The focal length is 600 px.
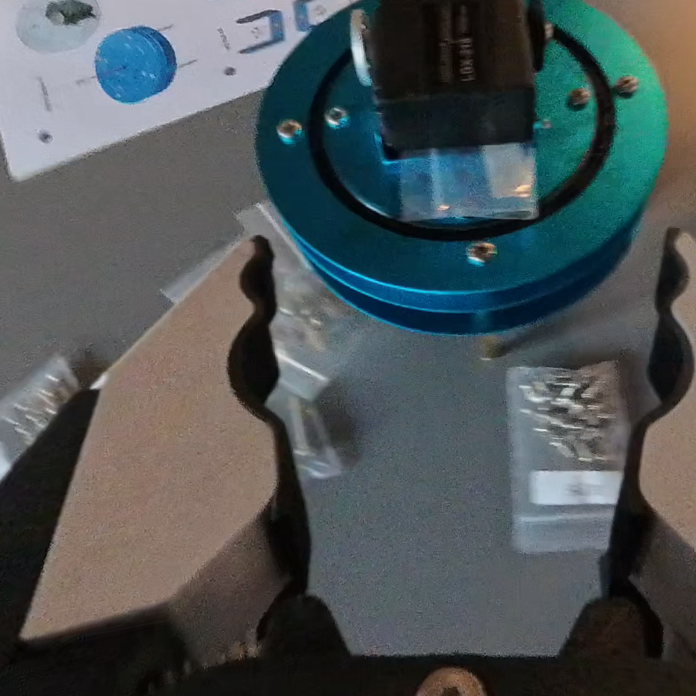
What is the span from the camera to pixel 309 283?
0.800 ft

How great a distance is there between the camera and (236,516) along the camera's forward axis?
7.7cm

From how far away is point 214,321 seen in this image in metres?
0.109

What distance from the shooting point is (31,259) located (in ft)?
0.923

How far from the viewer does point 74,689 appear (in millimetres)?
65

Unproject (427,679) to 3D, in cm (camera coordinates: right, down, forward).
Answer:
(0.8, 2.8, 5.5)

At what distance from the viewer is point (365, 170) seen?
164 millimetres

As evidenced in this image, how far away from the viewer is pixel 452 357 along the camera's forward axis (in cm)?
22.1

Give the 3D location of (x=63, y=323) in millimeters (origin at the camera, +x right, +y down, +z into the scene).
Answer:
(-106, -13, 265)

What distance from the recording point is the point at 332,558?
0.206 m

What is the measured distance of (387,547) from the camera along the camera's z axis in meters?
0.203
